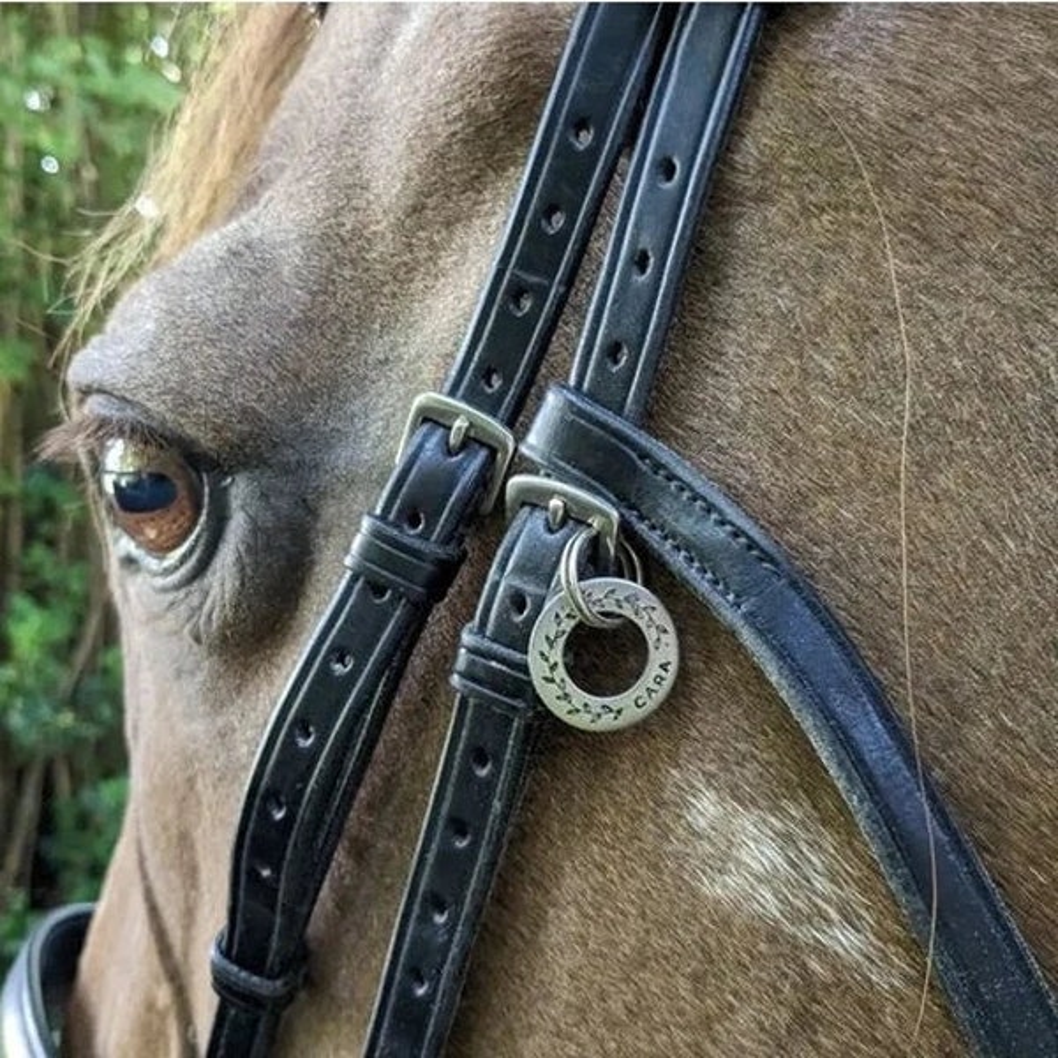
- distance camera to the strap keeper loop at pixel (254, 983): 407 millimeters
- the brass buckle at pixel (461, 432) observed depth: 385 millimeters
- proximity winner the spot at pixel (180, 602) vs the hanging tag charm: the hanging tag charm
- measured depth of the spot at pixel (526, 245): 388 millimeters
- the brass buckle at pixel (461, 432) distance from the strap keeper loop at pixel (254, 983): 114 millimeters
